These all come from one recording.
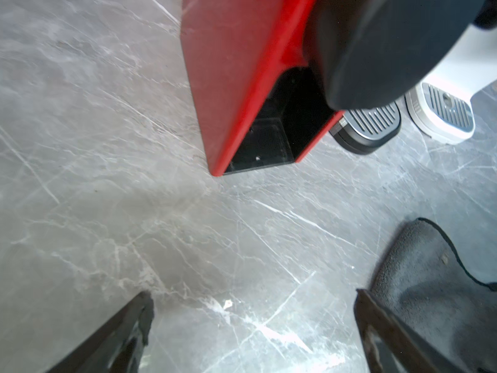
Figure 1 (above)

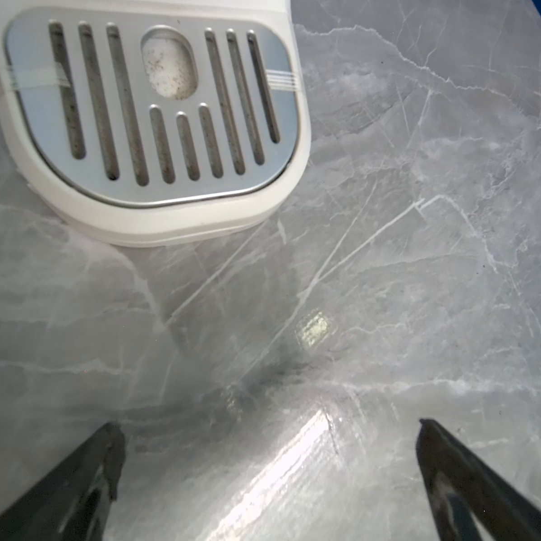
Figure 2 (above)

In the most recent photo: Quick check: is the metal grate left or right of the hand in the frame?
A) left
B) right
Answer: A
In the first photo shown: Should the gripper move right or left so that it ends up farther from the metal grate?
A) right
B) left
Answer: B
